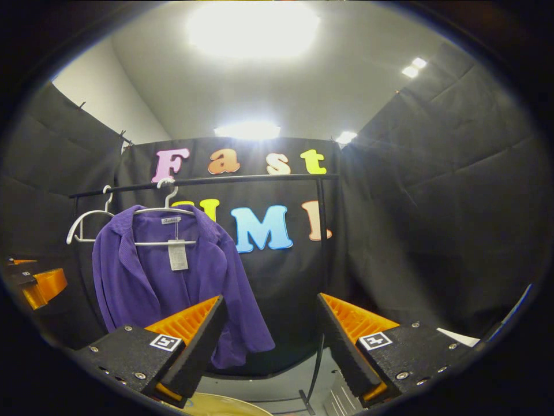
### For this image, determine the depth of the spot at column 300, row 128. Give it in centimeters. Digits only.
284.3

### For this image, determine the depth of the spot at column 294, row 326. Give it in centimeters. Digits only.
93.1

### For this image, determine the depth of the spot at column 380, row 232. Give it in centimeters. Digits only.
89.8

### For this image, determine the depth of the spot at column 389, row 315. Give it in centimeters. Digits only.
63.2

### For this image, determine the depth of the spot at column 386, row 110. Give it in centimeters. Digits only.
79.8

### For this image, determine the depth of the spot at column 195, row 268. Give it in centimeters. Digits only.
43.8

